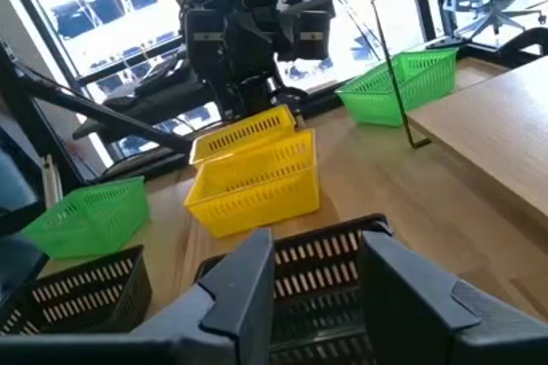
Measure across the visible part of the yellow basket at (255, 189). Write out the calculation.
Physical span ≈ 14.4 cm
Edge pixels: (186, 205), (316, 168)
Span in the image = √((316 - 186)² + (205 - 168)²) = 135 px
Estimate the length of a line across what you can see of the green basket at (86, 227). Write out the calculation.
Physical span ≈ 16.8 cm
Edge pixels: (25, 235), (149, 210)
Span in the image = √((149 - 25)² + (235 - 210)²) = 126 px
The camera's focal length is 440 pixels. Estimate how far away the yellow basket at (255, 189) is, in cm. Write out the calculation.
Distance = focal length · physical span / span in the image = 440 · 14.4 / 135 = 46.9 cm
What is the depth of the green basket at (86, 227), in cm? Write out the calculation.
Distance = focal length · physical span / span in the image = 440 · 16.8 / 126 = 58.7 cm
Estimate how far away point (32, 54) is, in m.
3.00
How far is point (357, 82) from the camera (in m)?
0.67
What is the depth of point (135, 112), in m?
1.11
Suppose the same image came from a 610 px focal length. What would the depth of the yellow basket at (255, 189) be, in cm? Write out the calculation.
Distance = focal length · physical span / span in the image = 610 · 14.4 / 135 = 65.1 cm
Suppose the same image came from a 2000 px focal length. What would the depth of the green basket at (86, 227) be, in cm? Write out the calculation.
Distance = focal length · physical span / span in the image = 2000 · 16.8 / 126 = 266.7 cm
